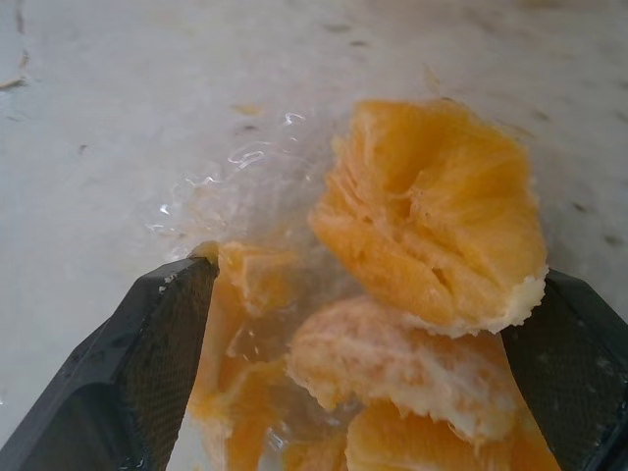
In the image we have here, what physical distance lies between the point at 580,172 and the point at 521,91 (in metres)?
0.026

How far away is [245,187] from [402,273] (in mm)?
65

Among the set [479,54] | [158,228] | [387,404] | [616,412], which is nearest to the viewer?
[616,412]

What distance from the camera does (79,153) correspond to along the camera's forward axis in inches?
5.67

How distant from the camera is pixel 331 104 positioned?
0.119 m

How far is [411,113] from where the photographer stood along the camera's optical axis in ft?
0.261

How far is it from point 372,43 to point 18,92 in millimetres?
149

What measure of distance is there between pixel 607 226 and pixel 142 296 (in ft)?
0.365

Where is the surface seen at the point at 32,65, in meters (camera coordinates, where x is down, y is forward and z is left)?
(-0.072, 0.159, 0.116)

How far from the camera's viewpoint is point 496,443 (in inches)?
3.07

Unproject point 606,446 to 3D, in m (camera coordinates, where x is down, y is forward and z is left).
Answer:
(0.033, 0.061, -0.047)

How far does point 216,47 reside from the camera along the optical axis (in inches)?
5.14

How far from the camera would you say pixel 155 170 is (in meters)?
0.133

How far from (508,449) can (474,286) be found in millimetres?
38

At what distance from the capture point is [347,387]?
80mm

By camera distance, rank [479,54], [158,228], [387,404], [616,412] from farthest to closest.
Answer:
1. [158,228]
2. [479,54]
3. [387,404]
4. [616,412]

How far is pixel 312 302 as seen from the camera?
0.351 feet

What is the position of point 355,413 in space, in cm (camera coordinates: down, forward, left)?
(4.6, 9.9, -1.1)

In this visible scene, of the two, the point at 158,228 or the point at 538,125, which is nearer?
the point at 538,125

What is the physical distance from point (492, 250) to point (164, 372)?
0.210 feet

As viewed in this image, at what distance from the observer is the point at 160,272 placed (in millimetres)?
85

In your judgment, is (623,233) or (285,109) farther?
(285,109)
